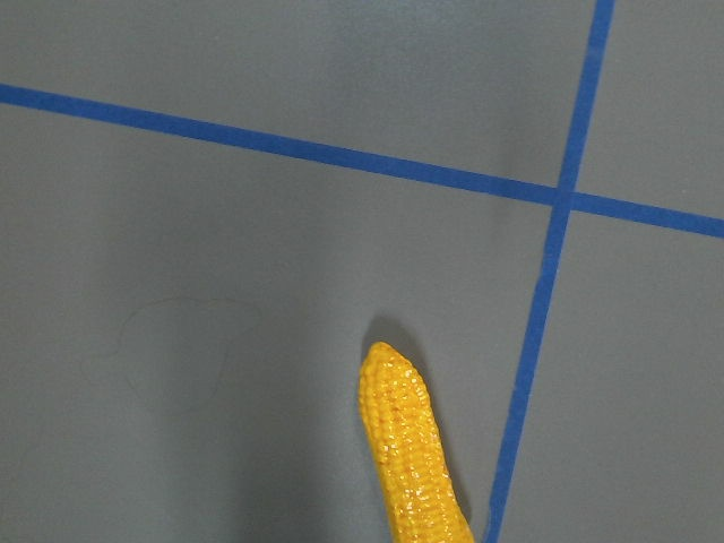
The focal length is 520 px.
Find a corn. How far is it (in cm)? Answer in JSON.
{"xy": [403, 434], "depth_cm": 26.1}
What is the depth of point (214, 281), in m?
0.28
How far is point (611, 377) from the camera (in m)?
0.29
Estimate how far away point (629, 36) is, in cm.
26.5
